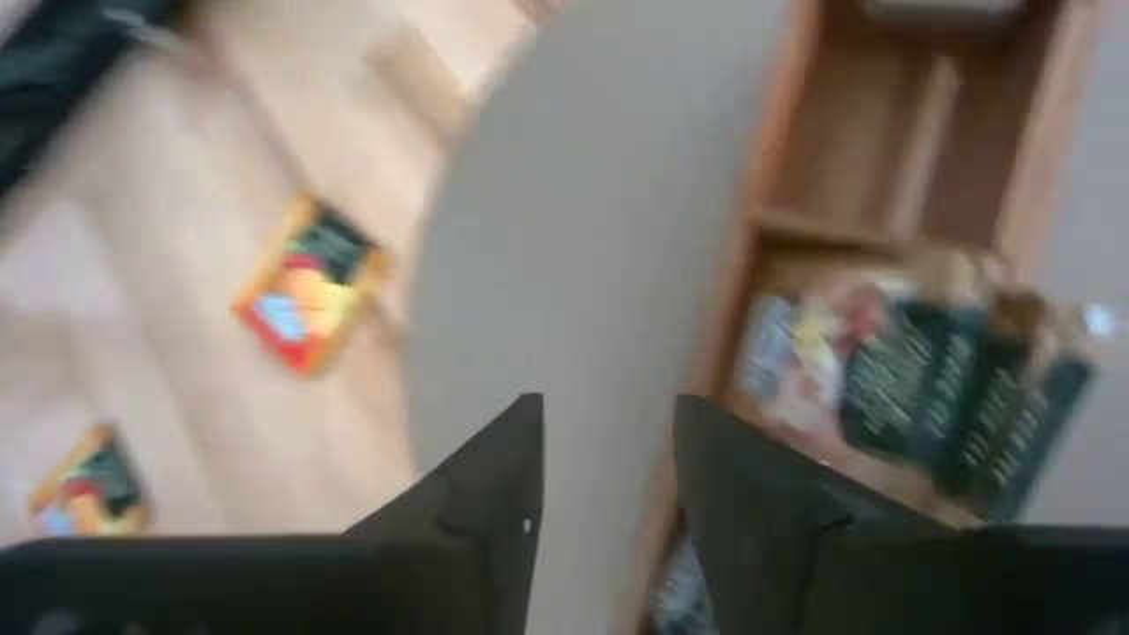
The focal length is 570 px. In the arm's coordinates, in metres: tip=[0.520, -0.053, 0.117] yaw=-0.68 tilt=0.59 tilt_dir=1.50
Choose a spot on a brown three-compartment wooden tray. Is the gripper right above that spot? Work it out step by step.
Brown three-compartment wooden tray: at (911, 141)
Where the gripper would land: (697, 402)
Gap right in the image: about 0.077 m
Gap up in the image: about 0.091 m
Image right, in the arm's axes = (cos(yaw), sin(yaw)) = (cos(-0.68), sin(-0.68)) = (0.778, -0.629)
Image up, in the arm's axes = (-sin(yaw), cos(yaw)) = (0.629, 0.778)
Move = gap right * image right + gap up * image up = 0.077 * (0.778, -0.629) + 0.091 * (0.629, 0.778) = (0.117, 0.022) m
Target = tip + move = (0.520, -0.053) + (0.117, 0.022) = (0.637, -0.031) m
Length of the move = sqrt(0.117^2 + 0.022^2) = 0.119 m
Lined up (within 0.02 m)? 0.119 >= 0.02, so no
